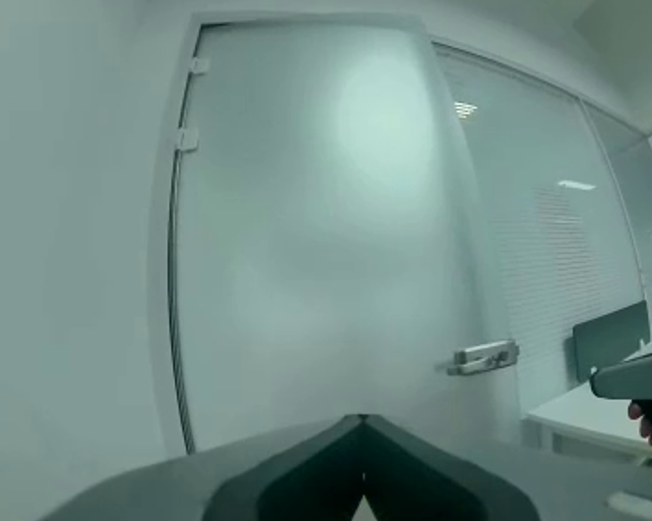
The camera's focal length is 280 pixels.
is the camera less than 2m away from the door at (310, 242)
yes
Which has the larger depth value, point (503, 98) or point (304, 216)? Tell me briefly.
That would be point (503, 98).
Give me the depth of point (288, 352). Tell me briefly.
0.672m, roughly.
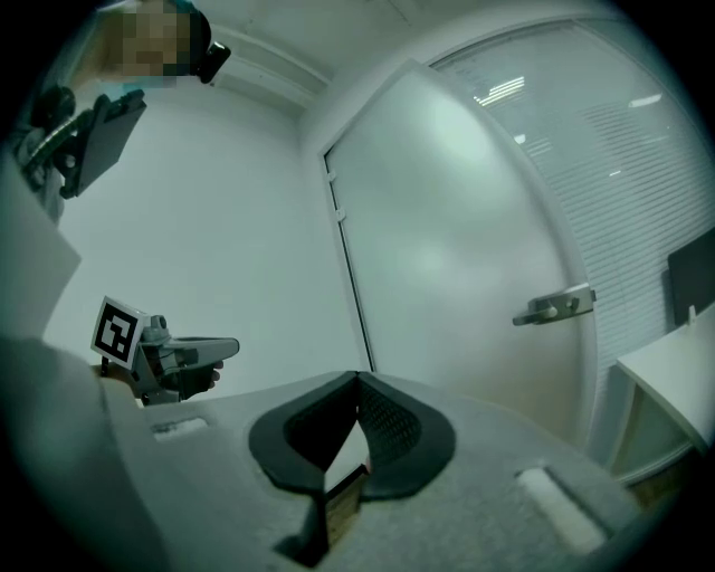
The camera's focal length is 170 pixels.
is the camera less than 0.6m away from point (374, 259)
no
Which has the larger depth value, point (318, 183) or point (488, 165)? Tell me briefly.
That would be point (318, 183).
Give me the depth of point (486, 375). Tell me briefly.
0.468m, roughly.
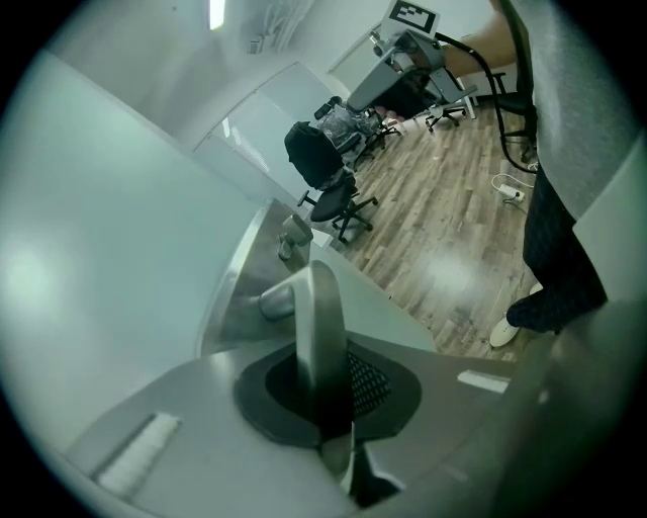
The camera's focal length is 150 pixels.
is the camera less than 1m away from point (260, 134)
no
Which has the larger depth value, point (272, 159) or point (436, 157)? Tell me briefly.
That would be point (272, 159).
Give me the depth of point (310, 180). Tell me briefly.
1.501m, roughly.
